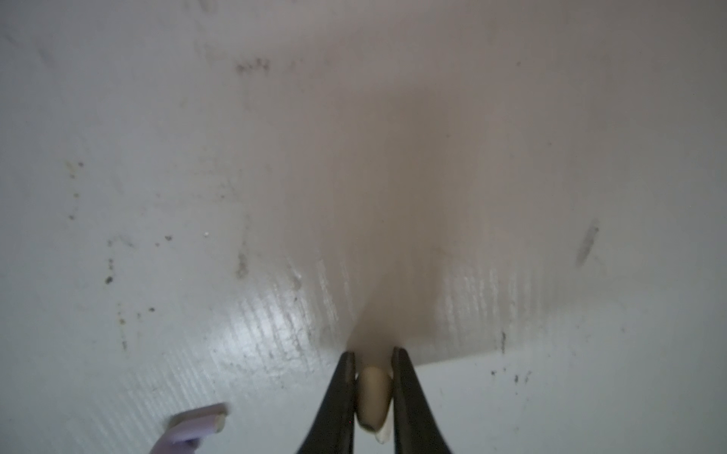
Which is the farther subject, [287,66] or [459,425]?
[459,425]

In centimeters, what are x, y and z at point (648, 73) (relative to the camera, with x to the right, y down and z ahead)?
(8.0, -4.0, 7.4)

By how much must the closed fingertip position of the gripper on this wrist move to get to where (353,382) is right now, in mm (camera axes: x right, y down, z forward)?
(-5, 0, -9)

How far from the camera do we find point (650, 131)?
0.078 m

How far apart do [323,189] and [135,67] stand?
0.059 metres

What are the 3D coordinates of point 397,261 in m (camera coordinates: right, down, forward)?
(0.009, 0.013, 0.089)

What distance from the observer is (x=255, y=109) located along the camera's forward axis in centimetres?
7.4

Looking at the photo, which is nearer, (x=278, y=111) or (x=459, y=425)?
(x=278, y=111)

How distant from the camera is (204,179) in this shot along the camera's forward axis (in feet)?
0.257

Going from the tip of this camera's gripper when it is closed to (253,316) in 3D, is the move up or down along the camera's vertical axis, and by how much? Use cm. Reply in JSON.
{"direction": "up", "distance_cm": 1.8}

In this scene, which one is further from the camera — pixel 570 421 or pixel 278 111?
pixel 570 421

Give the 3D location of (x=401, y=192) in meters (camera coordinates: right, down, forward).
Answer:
(0.009, -0.009, 0.082)

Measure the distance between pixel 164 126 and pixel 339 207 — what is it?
55mm

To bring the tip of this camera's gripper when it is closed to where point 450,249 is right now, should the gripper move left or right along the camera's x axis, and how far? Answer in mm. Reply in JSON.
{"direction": "right", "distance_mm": 28}

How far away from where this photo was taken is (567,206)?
0.276 ft

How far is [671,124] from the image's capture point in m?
0.078

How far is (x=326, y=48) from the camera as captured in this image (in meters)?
0.071

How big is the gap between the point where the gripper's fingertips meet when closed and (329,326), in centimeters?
2.0

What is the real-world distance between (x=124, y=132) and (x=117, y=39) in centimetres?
2.3

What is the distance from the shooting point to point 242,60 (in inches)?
2.79

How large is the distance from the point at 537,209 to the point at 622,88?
39mm

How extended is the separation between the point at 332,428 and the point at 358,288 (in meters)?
0.039

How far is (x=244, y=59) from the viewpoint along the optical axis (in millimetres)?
71

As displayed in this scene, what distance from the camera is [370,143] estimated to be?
7.8 cm

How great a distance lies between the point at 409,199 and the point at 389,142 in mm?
18
